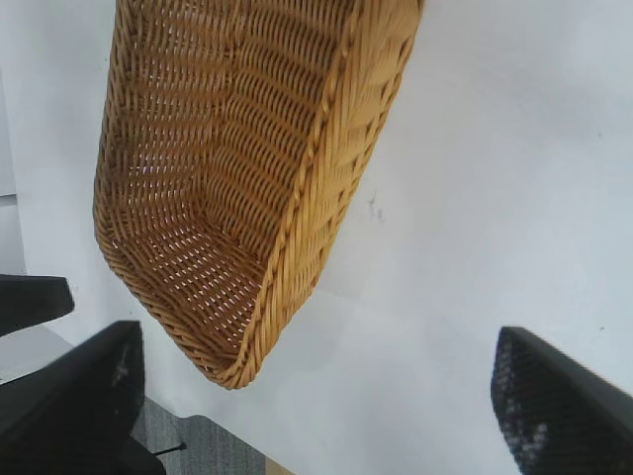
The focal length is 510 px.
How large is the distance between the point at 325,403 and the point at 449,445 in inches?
3.54

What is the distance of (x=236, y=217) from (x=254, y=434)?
0.571ft

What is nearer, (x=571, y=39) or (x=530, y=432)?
(x=530, y=432)

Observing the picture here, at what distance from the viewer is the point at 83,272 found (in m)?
0.534

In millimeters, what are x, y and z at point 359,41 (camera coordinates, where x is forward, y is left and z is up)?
(199, -16, 73)

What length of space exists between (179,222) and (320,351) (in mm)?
142

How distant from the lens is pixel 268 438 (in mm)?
394

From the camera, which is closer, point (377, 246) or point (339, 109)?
point (339, 109)

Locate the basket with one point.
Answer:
(326, 148)

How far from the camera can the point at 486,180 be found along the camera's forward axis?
27.0cm

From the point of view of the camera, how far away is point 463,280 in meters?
0.284

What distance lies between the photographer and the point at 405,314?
12.15 inches

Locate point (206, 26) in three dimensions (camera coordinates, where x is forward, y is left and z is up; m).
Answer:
(0.327, 0.073, 0.128)

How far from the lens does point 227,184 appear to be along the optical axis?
37.6cm

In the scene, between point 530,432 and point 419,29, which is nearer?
point 530,432

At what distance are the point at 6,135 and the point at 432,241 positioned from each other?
541mm

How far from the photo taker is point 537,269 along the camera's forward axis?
260 millimetres

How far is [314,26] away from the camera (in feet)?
1.030
